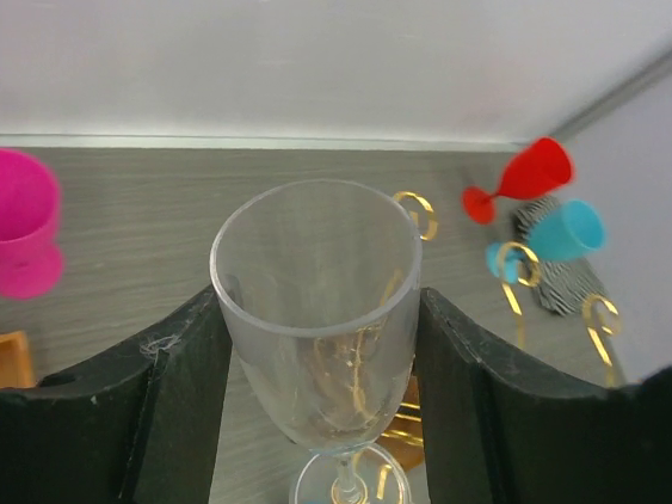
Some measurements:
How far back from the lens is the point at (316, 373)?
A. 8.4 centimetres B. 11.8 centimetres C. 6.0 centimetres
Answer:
B. 11.8 centimetres
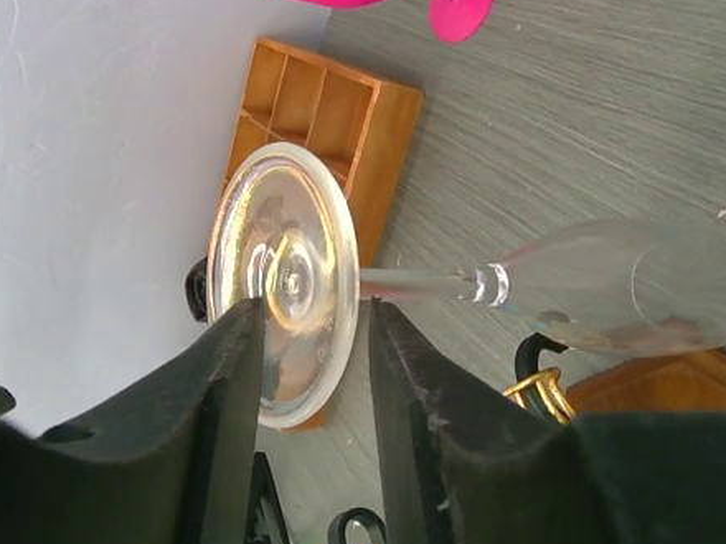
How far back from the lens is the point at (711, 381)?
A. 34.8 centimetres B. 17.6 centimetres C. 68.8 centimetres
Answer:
A. 34.8 centimetres
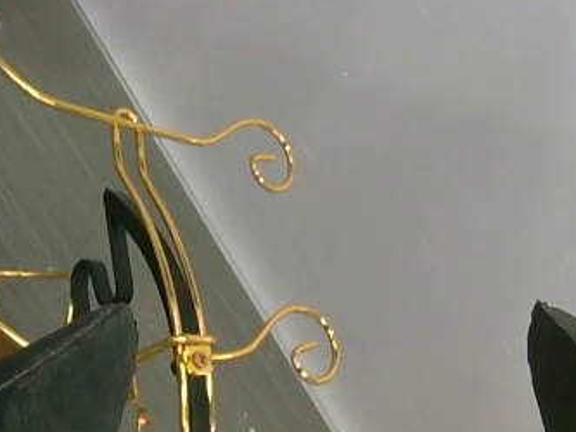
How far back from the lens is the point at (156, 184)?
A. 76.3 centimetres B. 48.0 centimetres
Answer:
A. 76.3 centimetres
